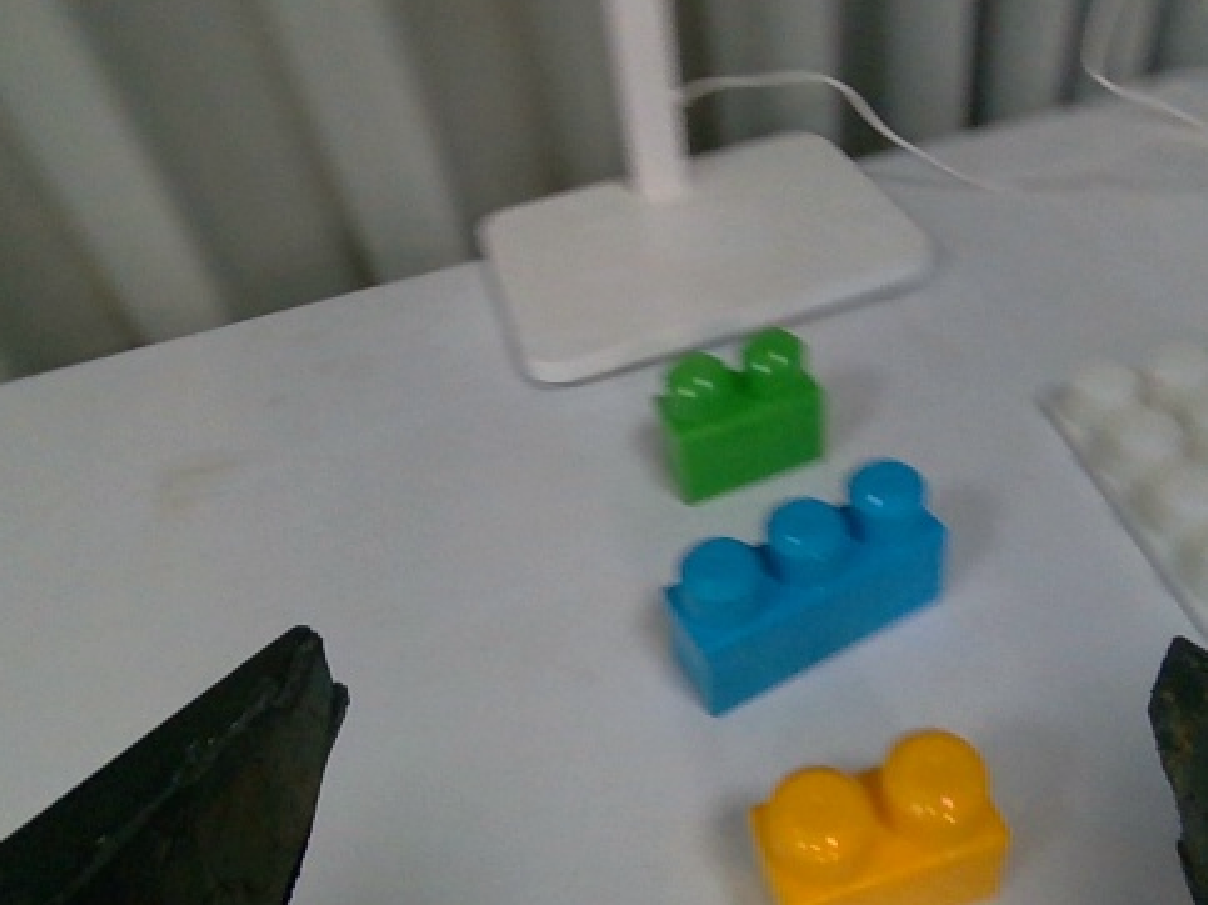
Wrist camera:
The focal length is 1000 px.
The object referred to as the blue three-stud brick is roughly 0.097 meters long.
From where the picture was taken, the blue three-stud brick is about 0.314 meters away.
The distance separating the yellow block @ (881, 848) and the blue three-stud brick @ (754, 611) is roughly 0.084 meters.
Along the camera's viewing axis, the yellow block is 0.254 meters out.
